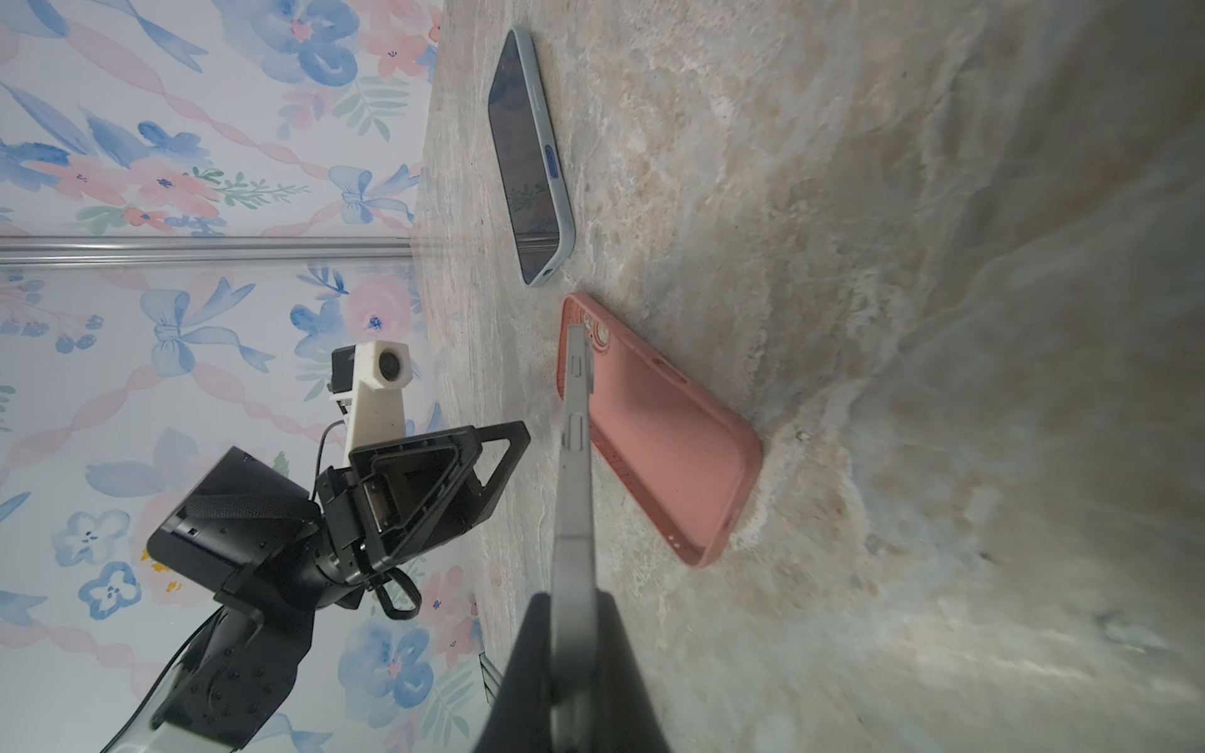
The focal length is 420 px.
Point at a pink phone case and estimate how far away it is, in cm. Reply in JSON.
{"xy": [680, 448], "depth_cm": 20.0}
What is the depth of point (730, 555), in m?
0.181
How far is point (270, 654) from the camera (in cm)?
27.3
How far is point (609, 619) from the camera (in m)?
0.082
